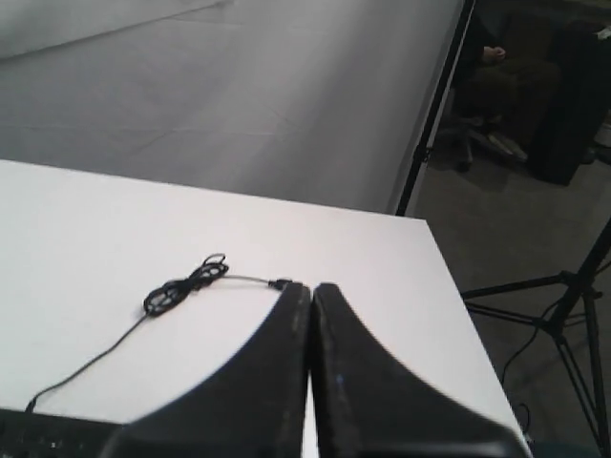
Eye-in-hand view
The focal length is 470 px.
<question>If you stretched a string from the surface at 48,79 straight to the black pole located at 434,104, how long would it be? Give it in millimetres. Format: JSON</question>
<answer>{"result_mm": 775}</answer>
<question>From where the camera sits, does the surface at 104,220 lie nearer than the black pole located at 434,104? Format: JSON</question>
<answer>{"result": true}</answer>
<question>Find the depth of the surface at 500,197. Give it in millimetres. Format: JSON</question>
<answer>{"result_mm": 2181}</answer>
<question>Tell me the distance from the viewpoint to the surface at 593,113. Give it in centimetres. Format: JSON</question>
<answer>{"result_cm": 225.6}</answer>
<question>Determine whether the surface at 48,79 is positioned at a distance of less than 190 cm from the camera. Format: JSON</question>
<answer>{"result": true}</answer>
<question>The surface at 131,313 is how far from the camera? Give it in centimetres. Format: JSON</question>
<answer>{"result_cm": 43.5}</answer>
